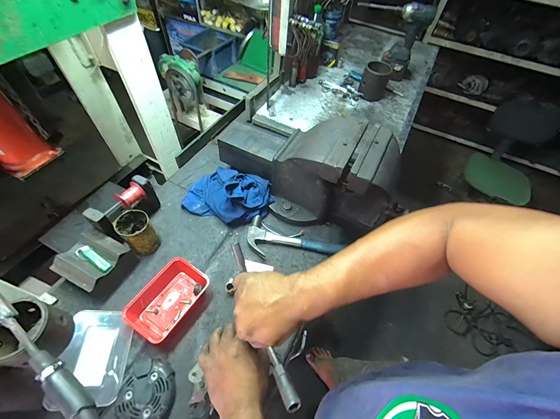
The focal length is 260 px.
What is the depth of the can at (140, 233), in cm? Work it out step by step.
Edges: (122, 213), (157, 249)
Actual size ≈ 13.4 cm
Size in pixels = √((157 - 122)² + (249 - 213)²) = 50 px
Distance from the camera = focal length · actual size / size in pixels = 260 · 13.4 / 50 = 69.7 cm
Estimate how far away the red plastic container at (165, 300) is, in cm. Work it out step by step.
Edges: (194, 266), (137, 332)
Actual size ≈ 21.1 cm
Size in pixels = √((194 - 137)² + (332 - 266)²) = 87 px
Distance from the camera = focal length · actual size / size in pixels = 260 · 21.1 / 87 = 63.1 cm
